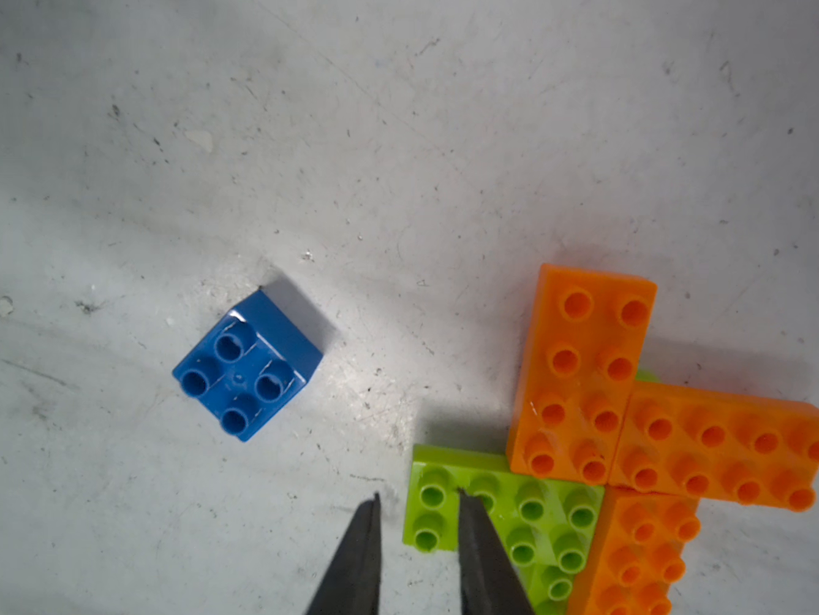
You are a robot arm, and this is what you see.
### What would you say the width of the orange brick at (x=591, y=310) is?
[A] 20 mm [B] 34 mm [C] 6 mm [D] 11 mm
B

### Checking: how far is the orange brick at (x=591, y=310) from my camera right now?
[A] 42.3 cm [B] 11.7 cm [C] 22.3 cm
B

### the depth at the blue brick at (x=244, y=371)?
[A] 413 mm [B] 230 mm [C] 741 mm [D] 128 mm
D

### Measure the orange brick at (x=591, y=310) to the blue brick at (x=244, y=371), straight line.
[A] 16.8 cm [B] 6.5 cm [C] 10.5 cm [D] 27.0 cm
C

